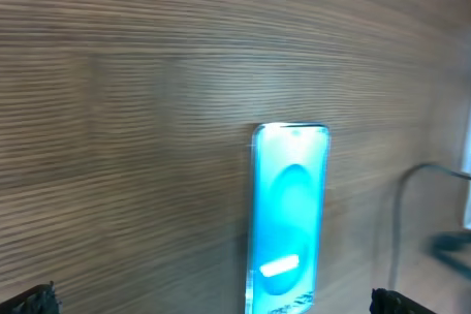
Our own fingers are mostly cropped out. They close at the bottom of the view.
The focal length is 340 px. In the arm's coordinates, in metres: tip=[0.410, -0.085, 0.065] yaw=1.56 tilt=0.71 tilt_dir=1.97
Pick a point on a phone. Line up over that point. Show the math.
Phone: pixel (289, 145)
Spot straight below the gripper: (112, 231)
Gap right in the image ≈ 0.112 m
Gap up in the image ≈ 0.036 m
Image right, in the arm's axes = (cos(yaw), sin(yaw)) = (cos(1.56), sin(1.56)) = (0.011, 1.000)
Image up, in the arm's axes = (-sin(yaw), cos(yaw)) = (-1.000, 0.011)
Move = gap right × image right + gap up × image up = 0.112 × (0.011, 1.000) + 0.036 × (-1.000, 0.011) = (-0.035, 0.112) m
New position = tip + move = (0.410, -0.085) + (-0.035, 0.112) = (0.375, 0.027) m
Distance to move = √((-0.035)² + 0.112²) = 0.117 m
Lined up already (within 0.02 m)? 0.117 ≥ 0.02, so no
